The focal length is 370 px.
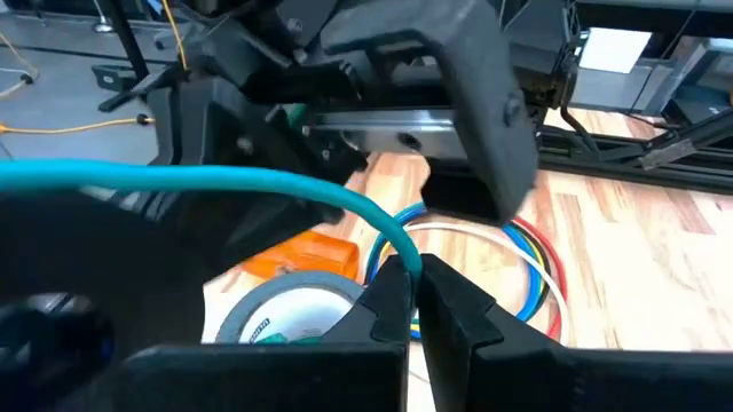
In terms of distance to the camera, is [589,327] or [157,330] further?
[589,327]

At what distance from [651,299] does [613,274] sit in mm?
35

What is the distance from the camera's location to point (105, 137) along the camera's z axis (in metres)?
2.041

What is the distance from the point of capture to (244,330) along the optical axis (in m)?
0.229

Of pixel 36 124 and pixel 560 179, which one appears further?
pixel 36 124

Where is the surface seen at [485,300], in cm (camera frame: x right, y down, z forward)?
(2.3, 1.8, 7.3)

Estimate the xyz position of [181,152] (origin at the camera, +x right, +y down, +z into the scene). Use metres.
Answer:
(-0.063, -0.019, 0.124)

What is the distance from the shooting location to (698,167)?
0.444 m

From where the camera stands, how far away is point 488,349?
0.182 ft

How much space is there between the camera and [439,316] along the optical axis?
7.3 cm

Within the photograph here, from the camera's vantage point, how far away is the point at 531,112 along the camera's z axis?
440 mm

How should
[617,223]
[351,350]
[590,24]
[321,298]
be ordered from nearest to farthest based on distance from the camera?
[351,350]
[321,298]
[617,223]
[590,24]

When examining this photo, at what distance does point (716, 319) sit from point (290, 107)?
395mm

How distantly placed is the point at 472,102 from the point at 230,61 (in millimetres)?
83

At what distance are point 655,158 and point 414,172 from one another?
27.8 cm

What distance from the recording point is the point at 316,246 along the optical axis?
311 millimetres

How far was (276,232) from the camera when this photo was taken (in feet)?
0.418

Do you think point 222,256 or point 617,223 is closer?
point 222,256

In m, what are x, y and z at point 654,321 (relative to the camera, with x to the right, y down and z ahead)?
(0.242, 0.095, 0.312)

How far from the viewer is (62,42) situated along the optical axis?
3132mm

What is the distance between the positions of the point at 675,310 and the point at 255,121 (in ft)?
1.259

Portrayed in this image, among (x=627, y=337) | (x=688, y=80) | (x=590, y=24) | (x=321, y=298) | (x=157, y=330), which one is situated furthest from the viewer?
(x=688, y=80)

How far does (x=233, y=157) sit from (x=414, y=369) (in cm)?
23.0
